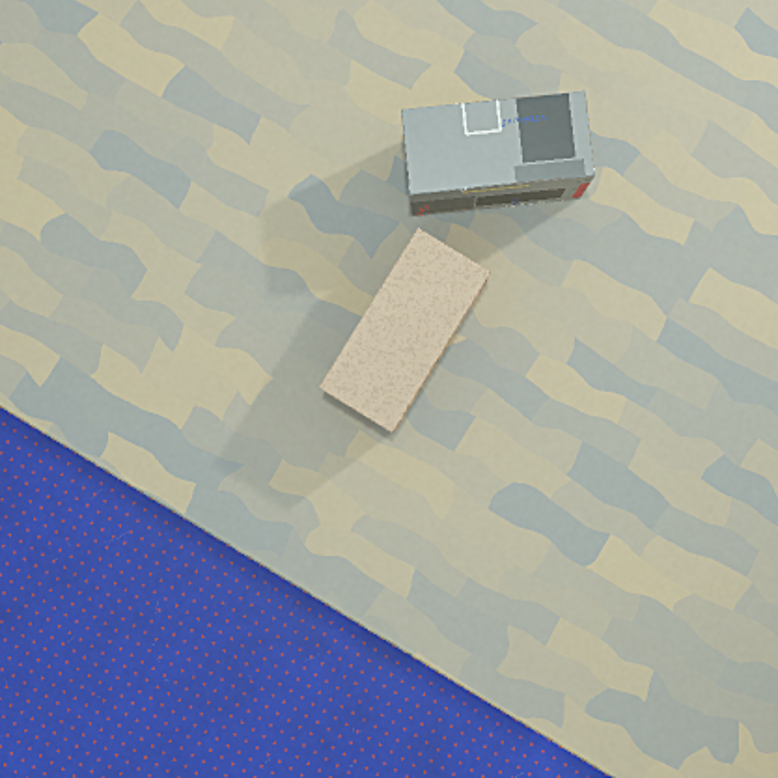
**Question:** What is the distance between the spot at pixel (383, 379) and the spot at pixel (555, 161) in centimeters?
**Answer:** around 21.5 centimeters

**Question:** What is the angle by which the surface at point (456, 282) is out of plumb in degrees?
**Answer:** around 90 degrees

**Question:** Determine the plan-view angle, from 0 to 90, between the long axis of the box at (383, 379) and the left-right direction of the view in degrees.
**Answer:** around 58 degrees

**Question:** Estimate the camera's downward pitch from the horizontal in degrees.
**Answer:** around 87 degrees

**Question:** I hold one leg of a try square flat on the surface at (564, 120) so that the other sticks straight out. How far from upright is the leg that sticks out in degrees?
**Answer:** around 0 degrees

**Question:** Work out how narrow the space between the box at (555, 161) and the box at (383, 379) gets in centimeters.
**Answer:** around 2.2 centimeters

